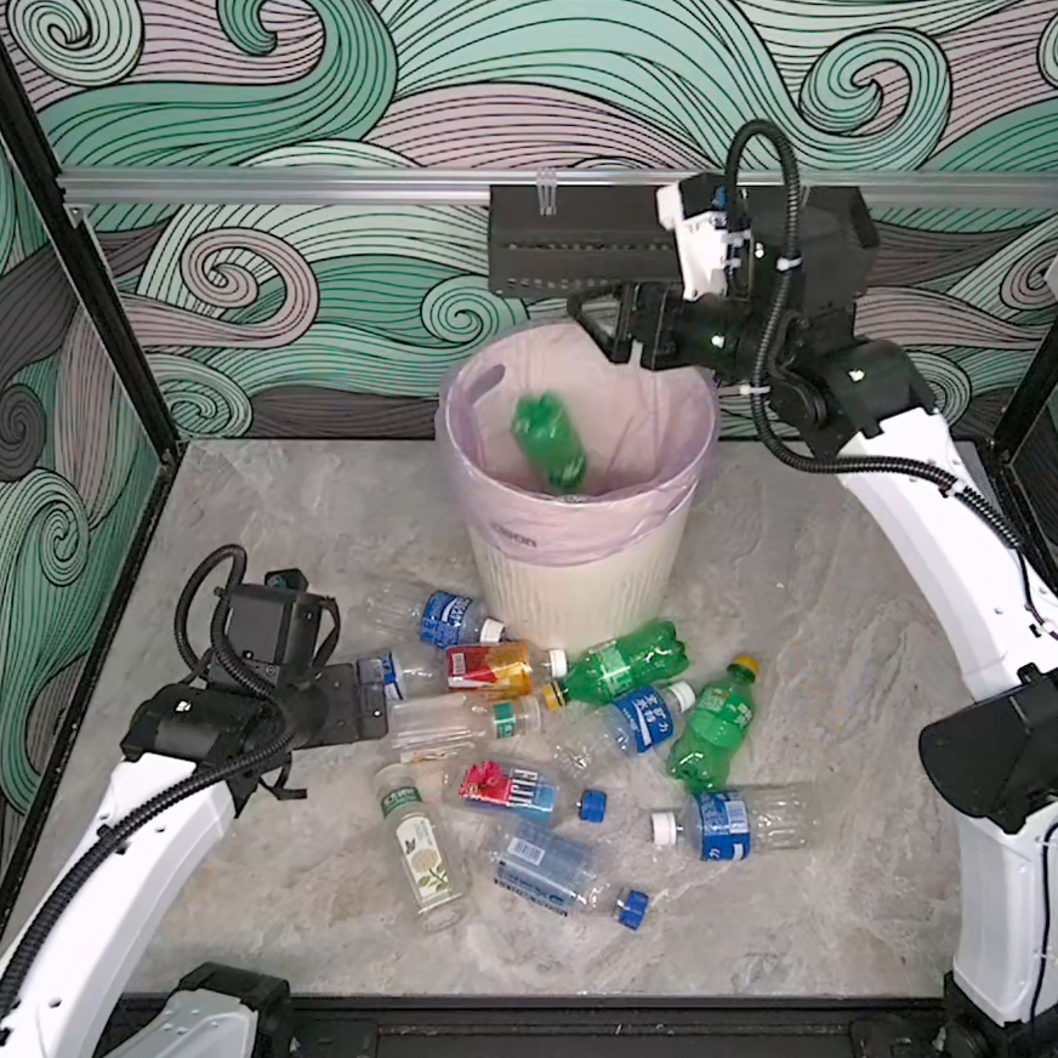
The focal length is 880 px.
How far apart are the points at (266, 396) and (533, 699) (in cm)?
58.1
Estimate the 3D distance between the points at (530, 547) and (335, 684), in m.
0.221
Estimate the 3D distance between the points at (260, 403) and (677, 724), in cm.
72.3
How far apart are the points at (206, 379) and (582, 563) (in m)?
0.654
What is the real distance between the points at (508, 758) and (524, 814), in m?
0.091
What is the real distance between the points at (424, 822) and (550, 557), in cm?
27.7
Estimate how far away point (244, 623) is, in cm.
60.7
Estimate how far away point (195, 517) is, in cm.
115.0
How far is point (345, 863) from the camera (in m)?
0.864
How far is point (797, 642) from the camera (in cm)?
102.6
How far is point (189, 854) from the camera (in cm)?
50.8
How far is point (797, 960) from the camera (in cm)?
81.1
